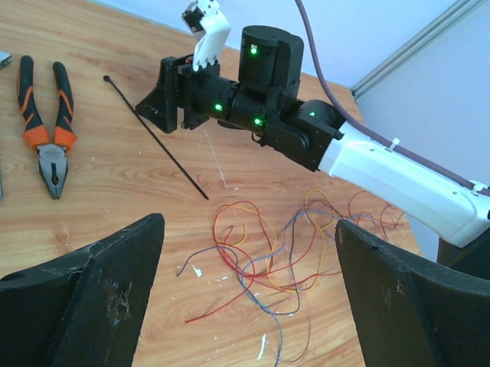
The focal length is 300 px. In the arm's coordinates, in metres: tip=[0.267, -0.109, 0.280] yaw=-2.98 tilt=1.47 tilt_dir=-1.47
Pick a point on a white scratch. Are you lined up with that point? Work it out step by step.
White scratch: pixel (264, 336)
Going straight down, the gripper lands at: (131, 308)
Gap right in the picture ≈ 0.189 m
Gap up in the picture ≈ -0.015 m
Picture right, in the arm's axes = (cos(yaw), sin(yaw)) = (cos(-2.98), sin(-2.98)) = (-0.987, -0.161)
Picture up, in the arm's axes = (-sin(yaw), cos(yaw)) = (0.161, -0.987)
Move = gap right * picture right + gap up * picture up = 0.189 * (-0.987, -0.161) + (-0.015) * (0.161, -0.987) = (-0.189, -0.016) m
Target = tip + move = (0.267, -0.109) + (-0.189, -0.016) = (0.078, -0.125) m
Distance to move = sqrt((-0.189)^2 + (-0.016)^2) = 0.190 m
Lined up (within 0.02 m)? 0.190 >= 0.02, so no
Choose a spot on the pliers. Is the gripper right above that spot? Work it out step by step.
Pliers: pixel (53, 162)
Going straight down, the gripper lands at: (131, 308)
Gap right in the picture ≈ -0.129 m
Gap up in the picture ≈ 0.144 m
Picture right, in the arm's axes = (cos(yaw), sin(yaw)) = (cos(-2.98), sin(-2.98)) = (-0.987, -0.161)
Picture up, in the arm's axes = (-sin(yaw), cos(yaw)) = (0.161, -0.987)
Move = gap right * picture right + gap up * picture up = -0.129 * (-0.987, -0.161) + 0.144 * (0.161, -0.987) = (0.151, -0.121) m
Target = tip + move = (0.267, -0.109) + (0.151, -0.121) = (0.418, -0.230) m
Distance to move = sqrt(0.151^2 + (-0.121)^2) = 0.193 m
Lined up (within 0.02 m)? 0.193 >= 0.02, so no
